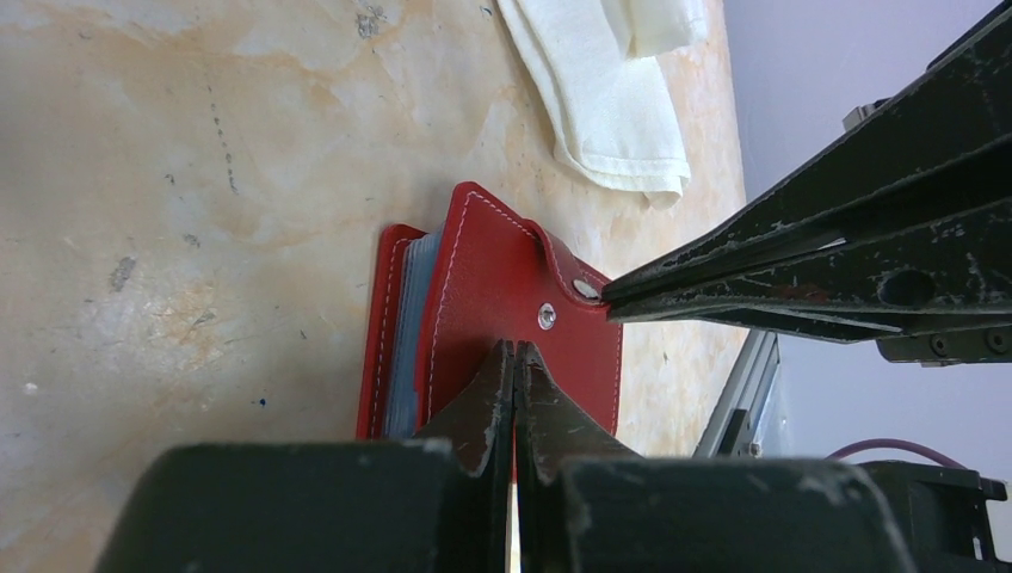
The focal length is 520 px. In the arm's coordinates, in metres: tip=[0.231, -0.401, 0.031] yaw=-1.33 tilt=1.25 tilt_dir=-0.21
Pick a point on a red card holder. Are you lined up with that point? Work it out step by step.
Red card holder: at (511, 271)
Going straight down, the gripper lands at: (463, 354)
Offset right in the image: about -0.001 m
Offset up in the image: about 0.024 m
Image right, in the arm's axes = (cos(yaw), sin(yaw)) = (cos(-1.33), sin(-1.33)) = (0.238, -0.971)
Image up, in the arm's axes = (-sin(yaw), cos(yaw)) = (0.971, 0.238)
Move = offset right * image right + offset up * image up = -0.001 * (0.238, -0.971) + 0.024 * (0.971, 0.238) = (0.023, 0.007) m
Goal = tip + move = (0.231, -0.401) + (0.023, 0.007) = (0.254, -0.394) m
Length of the move = sqrt(0.023^2 + 0.007^2) = 0.024 m
Lined up (within 0.02 m)? 0.024 >= 0.02, so no
